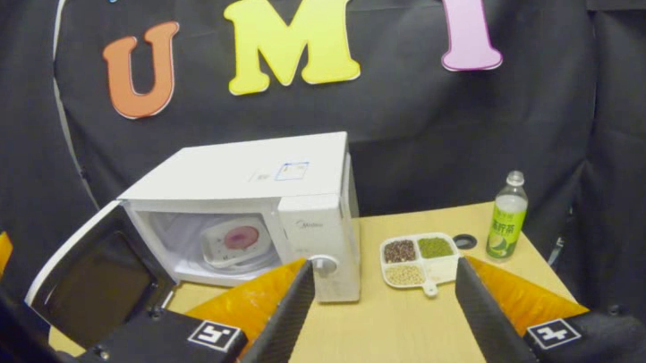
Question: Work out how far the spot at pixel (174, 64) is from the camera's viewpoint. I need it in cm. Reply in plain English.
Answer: Measured from the camera, the spot at pixel (174, 64) is 69.2 cm away.

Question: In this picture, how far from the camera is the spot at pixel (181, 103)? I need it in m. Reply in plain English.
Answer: In this image, the depth of the spot at pixel (181, 103) is roughly 0.748 m.

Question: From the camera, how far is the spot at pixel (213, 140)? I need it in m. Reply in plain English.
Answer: From the viewpoint of this photo, the spot at pixel (213, 140) is 0.798 m away.

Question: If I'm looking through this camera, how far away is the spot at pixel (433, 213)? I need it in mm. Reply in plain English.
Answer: In camera coordinates, the spot at pixel (433, 213) has a depth of 690 mm.

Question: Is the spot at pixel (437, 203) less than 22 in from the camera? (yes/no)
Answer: no

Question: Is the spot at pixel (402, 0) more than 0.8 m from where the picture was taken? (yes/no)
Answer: no

